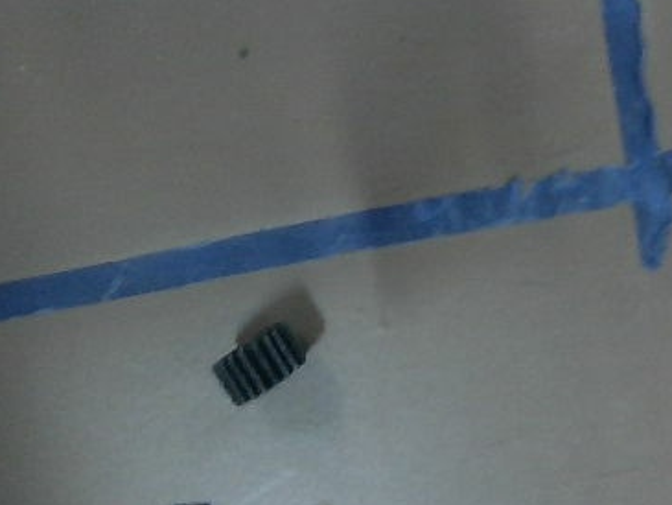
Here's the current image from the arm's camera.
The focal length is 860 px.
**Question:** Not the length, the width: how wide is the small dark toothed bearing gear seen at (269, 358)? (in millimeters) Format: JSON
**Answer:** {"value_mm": 13}

